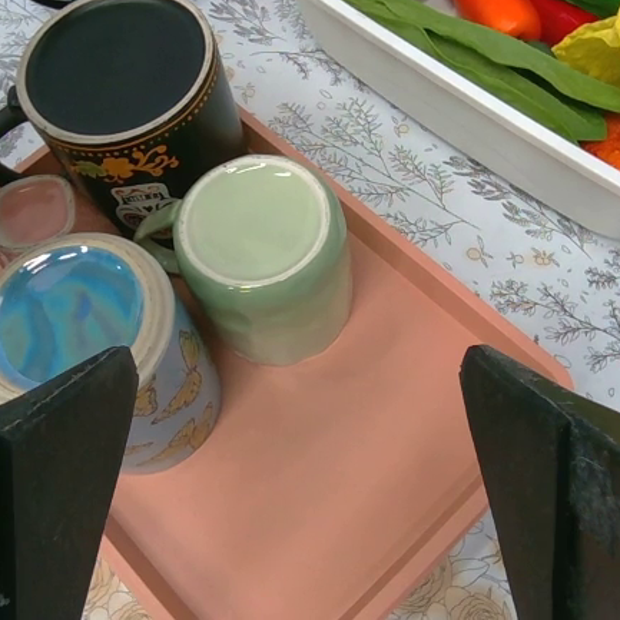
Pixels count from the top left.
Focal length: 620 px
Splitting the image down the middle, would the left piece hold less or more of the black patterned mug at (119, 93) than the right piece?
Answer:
more
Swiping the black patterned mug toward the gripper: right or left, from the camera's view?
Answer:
right
